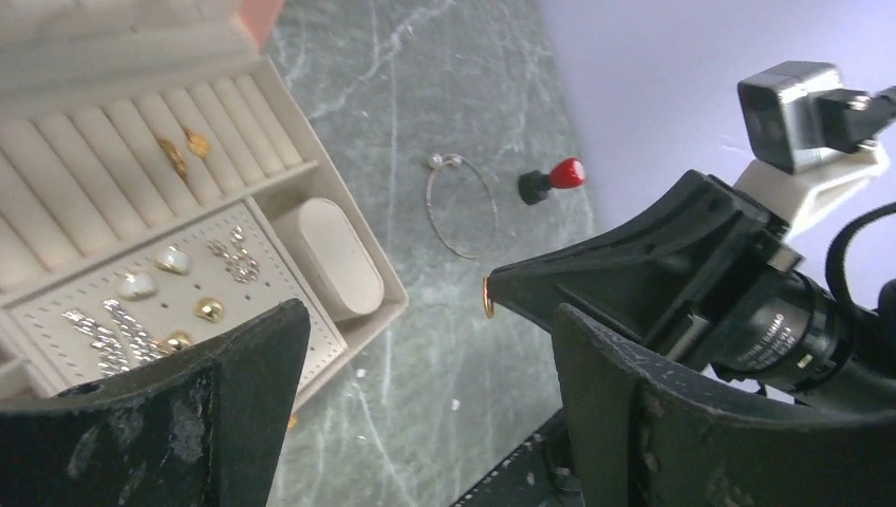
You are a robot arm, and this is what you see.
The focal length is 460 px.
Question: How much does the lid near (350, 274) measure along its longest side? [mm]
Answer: 71 millimetres

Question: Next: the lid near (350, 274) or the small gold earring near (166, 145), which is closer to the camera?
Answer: the small gold earring

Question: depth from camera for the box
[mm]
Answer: 207 millimetres

